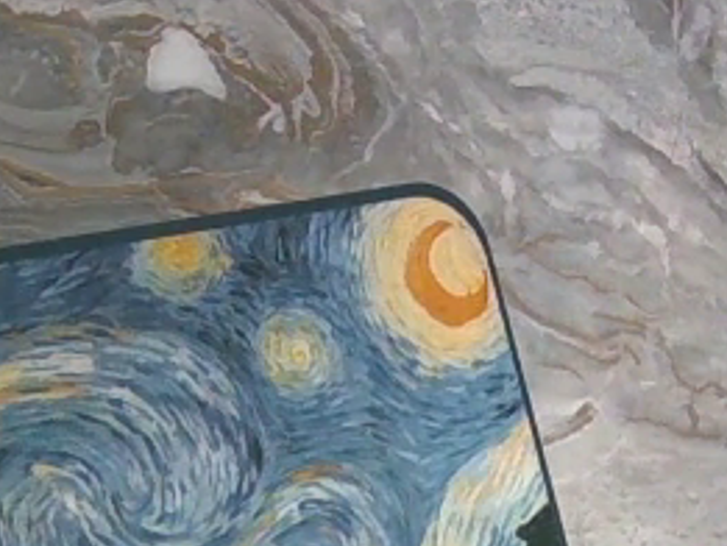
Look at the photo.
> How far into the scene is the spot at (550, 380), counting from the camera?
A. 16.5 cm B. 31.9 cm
B
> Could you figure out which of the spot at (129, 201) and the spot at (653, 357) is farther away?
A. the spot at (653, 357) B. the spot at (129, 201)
A
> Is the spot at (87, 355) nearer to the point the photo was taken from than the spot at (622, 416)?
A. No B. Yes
B
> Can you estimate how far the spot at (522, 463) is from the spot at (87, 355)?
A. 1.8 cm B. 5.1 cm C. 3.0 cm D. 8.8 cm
D
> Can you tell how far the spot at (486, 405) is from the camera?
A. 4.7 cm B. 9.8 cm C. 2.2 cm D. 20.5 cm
D
